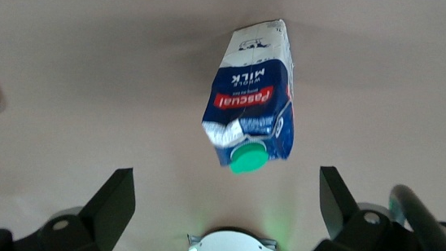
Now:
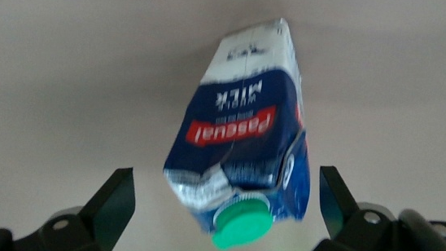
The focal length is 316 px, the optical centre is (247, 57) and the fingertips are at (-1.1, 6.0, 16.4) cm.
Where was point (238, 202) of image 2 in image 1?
[247, 144]
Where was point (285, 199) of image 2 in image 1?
[276, 144]
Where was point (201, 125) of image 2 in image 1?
[223, 96]
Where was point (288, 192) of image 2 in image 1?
[278, 141]
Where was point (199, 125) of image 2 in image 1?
[222, 96]
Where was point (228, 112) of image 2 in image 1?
[241, 88]
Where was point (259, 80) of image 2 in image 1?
[262, 67]
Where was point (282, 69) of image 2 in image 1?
[279, 59]
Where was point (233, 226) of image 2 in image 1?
[243, 158]
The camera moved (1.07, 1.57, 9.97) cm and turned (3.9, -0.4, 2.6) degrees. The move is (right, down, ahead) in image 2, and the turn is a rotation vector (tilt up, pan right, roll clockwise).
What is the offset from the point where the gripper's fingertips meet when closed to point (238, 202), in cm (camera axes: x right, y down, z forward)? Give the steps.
Match in image 1: (247, 144)
Lens distortion: small
With the camera's turn undone = (247, 144) rotated by (-3.9, 0.4, -2.6) degrees = (254, 167)
Shift in y = 167 - 202 = -35 px
Pixels from centre = 167 - 57 = 110 px
Depth = (focal length * move down - pixels from centre * move ahead) / shift = (316 * 1.57 - 110 * 9.97) / (-35) = (496.12 - 1096.7) / (-35) = -600.58 / (-35) = 17.2 cm
Right of the camera = (x - centre x) * depth / focal length = (238 - 247) * 17.2 / 316 = -0.5 cm
Down from the camera = (y - centre y) * depth / focal length = (202 - 57) * 17.2 / 316 = 7.9 cm
Offset = (right, down, depth) - fingertips = (-0.5, 7.9, 17.2) - (-1.1, 6.0, 16.4) = (0.6, 1.9, 0.8) cm
Between the fingers? no
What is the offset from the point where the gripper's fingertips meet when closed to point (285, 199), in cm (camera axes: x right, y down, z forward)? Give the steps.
Match in image 1: (276, 144)
Lens distortion: small
With the camera's turn undone = (276, 144) rotated by (-3.9, 0.4, -2.6) degrees = (283, 166)
Shift in y = 166 - 199 = -33 px
Pixels from centre = 166 - 57 = 109 px
Depth = (focal length * move down - pixels from centre * move ahead) / shift = (316 * 1.57 - 109 * 9.97) / (-33) = (496.12 - 1086.73) / (-33) = -590.61 / (-33) = 17.9 cm
Right of the camera = (x - centre x) * depth / focal length = (285 - 247) * 17.9 / 316 = 2.2 cm
Down from the camera = (y - centre y) * depth / focal length = (199 - 57) * 17.9 / 316 = 8.0 cm
Offset = (right, down, depth) - fingertips = (2.2, 8.0, 17.9) - (-1.1, 6.0, 16.4) = (3.3, 2.0, 1.5) cm
Between the fingers? no
